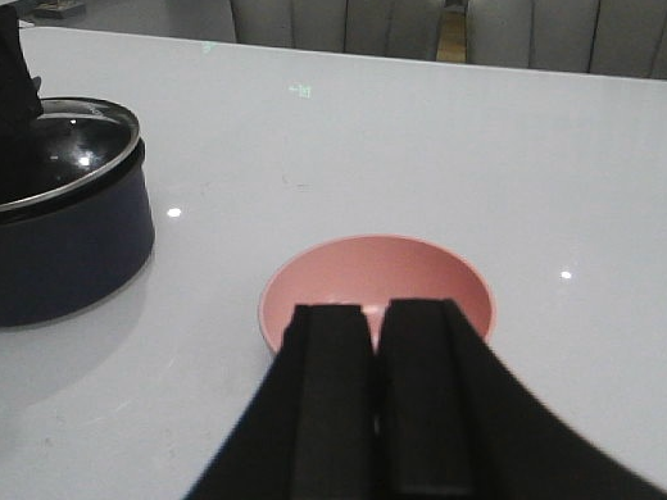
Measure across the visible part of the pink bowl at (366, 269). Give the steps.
Actual size: about 13.8 cm
Edge pixels: (261, 298), (484, 282)
Apparent size = sqrt((484 - 261)^2 + (298 - 282)^2) = 224 px
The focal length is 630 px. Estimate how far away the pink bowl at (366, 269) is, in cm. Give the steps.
Distance from the camera = focal length * actual size / apparent size = 630 * 13.8 / 224 = 38.8 cm
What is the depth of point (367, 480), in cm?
7.6
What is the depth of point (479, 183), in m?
0.603
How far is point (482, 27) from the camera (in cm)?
121.1
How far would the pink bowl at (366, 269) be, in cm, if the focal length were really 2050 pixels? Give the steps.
Distance from the camera = focal length * actual size / apparent size = 2050 * 13.8 / 224 = 126.3 cm
